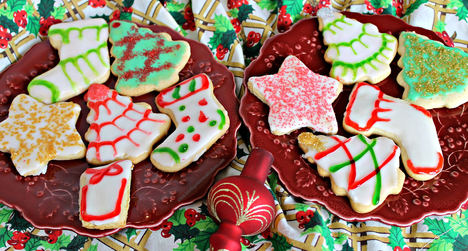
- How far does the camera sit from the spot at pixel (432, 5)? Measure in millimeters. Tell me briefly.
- Relative to the camera, the spot at pixel (432, 5) sits at a depth of 430 mm.
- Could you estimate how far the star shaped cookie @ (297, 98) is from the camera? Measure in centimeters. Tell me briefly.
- The range from the camera to the star shaped cookie @ (297, 98) is 35 cm.
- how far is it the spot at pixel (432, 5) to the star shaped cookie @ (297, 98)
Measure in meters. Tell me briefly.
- Going straight from the spot at pixel (432, 5) to the star shaped cookie @ (297, 98) covers 0.19 m.
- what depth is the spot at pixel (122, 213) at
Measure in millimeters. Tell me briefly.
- The spot at pixel (122, 213) lies at roughly 307 mm from the camera.
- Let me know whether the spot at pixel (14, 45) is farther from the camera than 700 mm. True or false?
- false
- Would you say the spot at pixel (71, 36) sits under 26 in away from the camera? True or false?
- true
